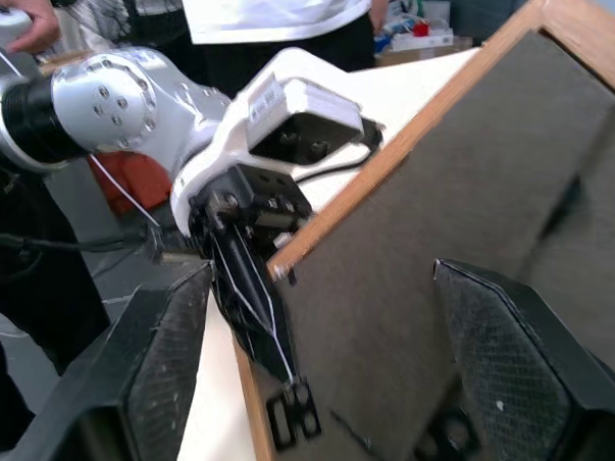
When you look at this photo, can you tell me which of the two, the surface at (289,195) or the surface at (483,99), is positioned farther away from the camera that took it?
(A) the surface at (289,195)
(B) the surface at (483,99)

A

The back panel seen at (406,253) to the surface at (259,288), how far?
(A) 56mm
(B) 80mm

A

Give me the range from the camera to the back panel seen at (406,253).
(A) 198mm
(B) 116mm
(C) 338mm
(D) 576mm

B

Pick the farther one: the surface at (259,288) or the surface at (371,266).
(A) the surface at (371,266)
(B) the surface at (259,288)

B

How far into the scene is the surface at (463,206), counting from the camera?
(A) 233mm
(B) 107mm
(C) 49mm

B

